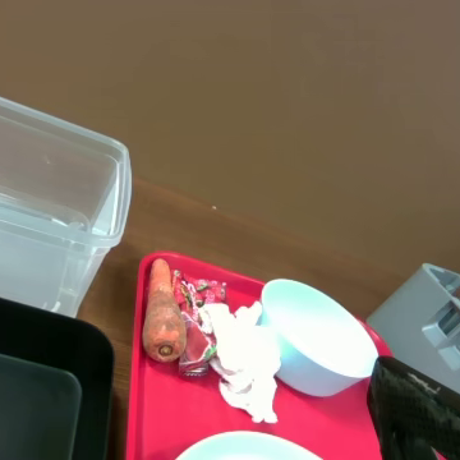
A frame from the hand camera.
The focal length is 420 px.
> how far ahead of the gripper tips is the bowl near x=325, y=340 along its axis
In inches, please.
9.8 inches.
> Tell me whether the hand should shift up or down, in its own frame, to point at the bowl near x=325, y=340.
Down.
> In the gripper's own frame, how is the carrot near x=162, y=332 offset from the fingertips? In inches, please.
Left: 0.2 inches, down: 5.2 inches, forward: 6.9 inches.
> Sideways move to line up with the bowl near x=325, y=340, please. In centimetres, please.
Right: 15.3 centimetres.
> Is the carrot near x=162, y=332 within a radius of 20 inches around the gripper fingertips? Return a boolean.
True
